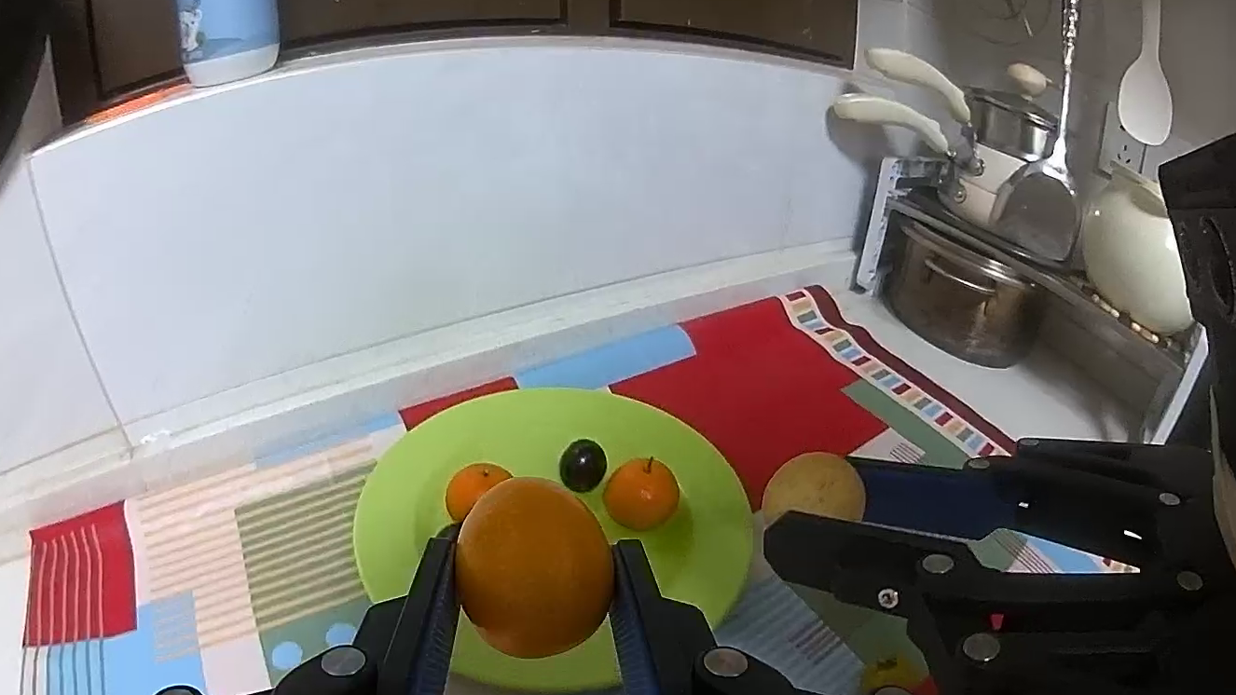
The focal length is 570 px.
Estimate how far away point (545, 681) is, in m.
0.23
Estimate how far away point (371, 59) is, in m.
0.27
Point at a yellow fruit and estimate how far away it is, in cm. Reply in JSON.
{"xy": [817, 482], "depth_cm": 13.2}
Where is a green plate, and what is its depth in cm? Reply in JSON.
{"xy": [521, 430], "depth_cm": 37.3}
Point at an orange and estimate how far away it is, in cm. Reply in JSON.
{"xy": [531, 549], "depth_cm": 10.4}
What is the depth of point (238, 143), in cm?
25.8
